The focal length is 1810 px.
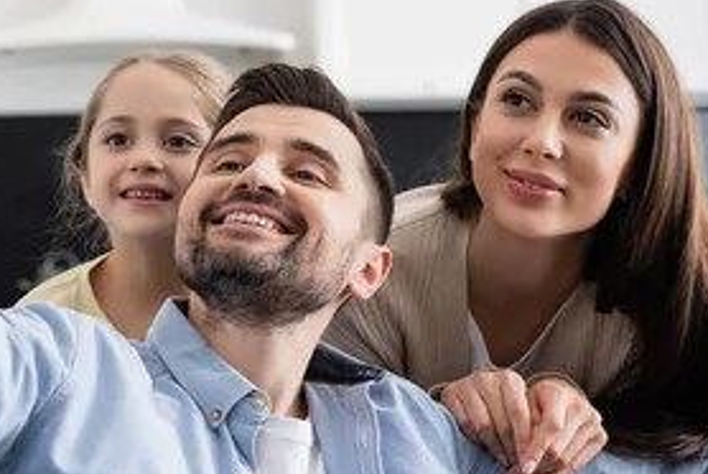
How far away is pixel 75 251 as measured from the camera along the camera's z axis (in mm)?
5153

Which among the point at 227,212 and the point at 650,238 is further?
the point at 650,238

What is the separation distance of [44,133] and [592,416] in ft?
11.4

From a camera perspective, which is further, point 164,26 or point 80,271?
point 164,26

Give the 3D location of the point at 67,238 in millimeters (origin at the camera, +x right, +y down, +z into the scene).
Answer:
(-797, 5, 5002)

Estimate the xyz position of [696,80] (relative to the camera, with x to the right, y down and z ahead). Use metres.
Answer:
(0.94, -0.43, 5.07)

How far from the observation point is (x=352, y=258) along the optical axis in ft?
5.70

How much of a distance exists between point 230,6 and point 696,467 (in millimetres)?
3462

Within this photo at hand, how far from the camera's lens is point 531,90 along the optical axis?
6.86ft

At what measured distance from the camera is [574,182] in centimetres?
204

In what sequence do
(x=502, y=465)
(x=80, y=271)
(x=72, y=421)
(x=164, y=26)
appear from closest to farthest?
(x=72, y=421) → (x=502, y=465) → (x=80, y=271) → (x=164, y=26)

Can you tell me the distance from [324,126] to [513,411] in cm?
34

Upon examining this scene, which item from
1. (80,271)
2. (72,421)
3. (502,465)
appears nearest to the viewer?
(72,421)

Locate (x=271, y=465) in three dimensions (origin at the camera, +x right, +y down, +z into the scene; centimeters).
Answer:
(-8, 21, 170)

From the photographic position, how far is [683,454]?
1.91m

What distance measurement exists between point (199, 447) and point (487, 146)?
0.64 metres

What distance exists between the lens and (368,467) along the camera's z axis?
1.72m

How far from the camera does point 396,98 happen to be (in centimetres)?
501

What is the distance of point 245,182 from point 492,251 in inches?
24.5

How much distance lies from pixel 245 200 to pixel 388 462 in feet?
0.96

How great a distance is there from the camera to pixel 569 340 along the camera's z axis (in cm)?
217

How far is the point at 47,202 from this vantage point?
5.13 meters
